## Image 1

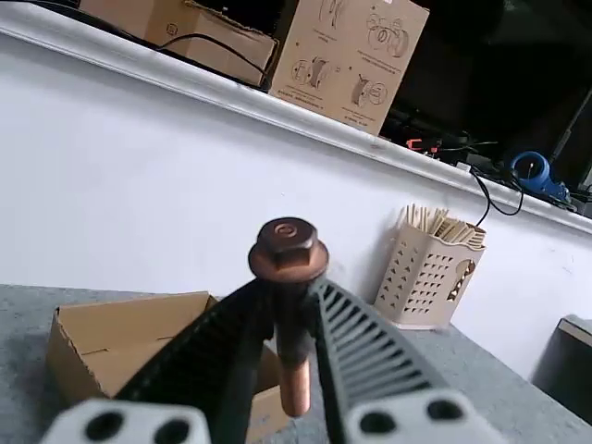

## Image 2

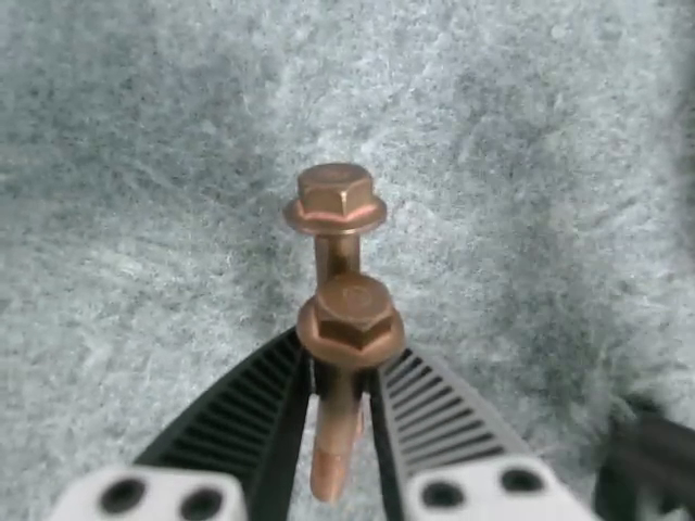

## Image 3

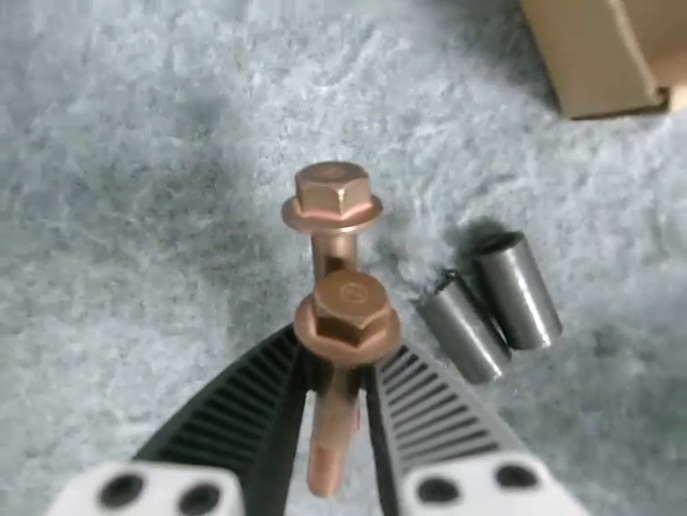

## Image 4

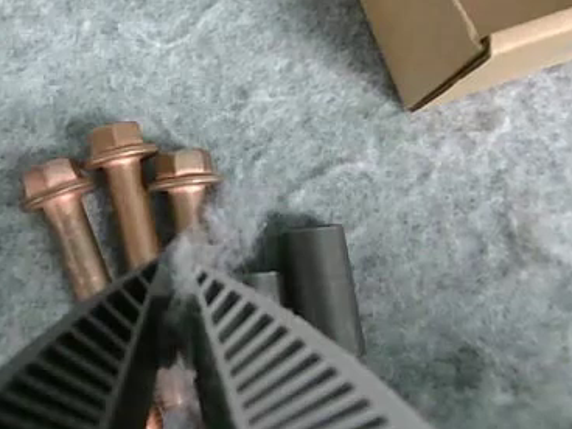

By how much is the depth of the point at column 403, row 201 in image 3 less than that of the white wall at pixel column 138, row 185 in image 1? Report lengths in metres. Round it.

0.29m

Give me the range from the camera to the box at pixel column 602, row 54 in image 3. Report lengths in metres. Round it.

0.11m

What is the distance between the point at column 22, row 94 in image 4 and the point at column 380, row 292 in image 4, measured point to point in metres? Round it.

0.11m

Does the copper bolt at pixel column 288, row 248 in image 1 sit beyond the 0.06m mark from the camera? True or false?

true

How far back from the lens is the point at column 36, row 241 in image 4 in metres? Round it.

0.19m

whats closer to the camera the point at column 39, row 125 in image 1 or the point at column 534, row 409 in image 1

the point at column 39, row 125 in image 1

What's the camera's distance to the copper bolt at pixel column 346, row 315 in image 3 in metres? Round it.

0.10m

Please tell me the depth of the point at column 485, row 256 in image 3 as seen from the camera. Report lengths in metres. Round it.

0.15m

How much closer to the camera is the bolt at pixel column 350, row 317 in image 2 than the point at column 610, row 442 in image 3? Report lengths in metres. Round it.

0.07m

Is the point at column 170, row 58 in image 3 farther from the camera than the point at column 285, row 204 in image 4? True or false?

false

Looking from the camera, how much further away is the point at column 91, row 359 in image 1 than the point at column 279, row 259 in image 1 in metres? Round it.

0.26m

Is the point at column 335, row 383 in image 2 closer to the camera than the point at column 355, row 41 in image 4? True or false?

true

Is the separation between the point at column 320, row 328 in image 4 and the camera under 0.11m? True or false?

false

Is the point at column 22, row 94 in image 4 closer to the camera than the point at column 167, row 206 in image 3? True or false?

false

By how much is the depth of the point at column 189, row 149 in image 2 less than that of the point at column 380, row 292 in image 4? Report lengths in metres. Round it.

0.03m

